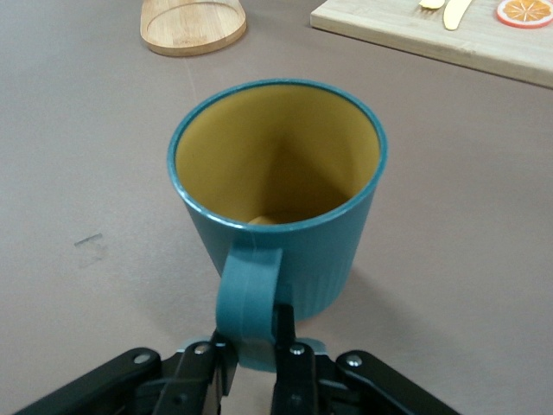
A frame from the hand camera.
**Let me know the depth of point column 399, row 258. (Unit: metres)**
0.223 m

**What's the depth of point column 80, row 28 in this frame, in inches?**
18.4 in

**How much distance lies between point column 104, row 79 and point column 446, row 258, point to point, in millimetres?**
394 mm

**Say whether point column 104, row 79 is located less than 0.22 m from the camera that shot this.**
no

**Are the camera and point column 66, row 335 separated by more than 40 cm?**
no

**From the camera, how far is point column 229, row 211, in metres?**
0.186 m

